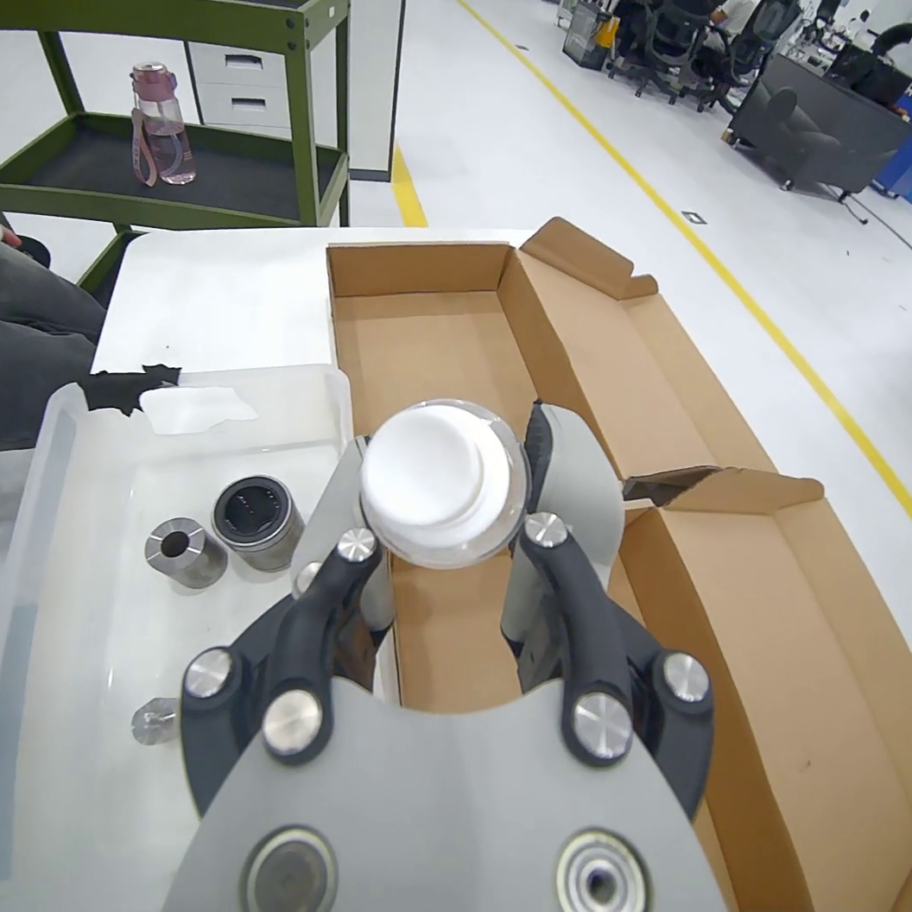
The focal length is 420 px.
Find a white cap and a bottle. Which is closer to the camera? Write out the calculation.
White cap: pixel (408, 504), depth ≈ 8.9 cm
Bottle: pixel (159, 143), depth ≈ 80.4 cm
Comparison: 8.9 < 80.4
Answer: white cap
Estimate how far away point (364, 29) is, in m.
1.378
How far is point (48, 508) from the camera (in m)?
0.244
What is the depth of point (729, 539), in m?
0.354
